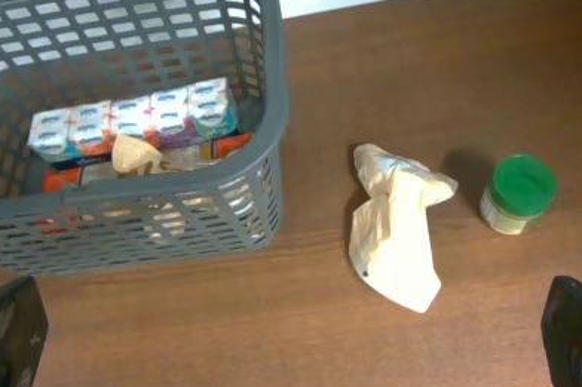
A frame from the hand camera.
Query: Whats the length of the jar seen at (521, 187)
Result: 9.7 cm.
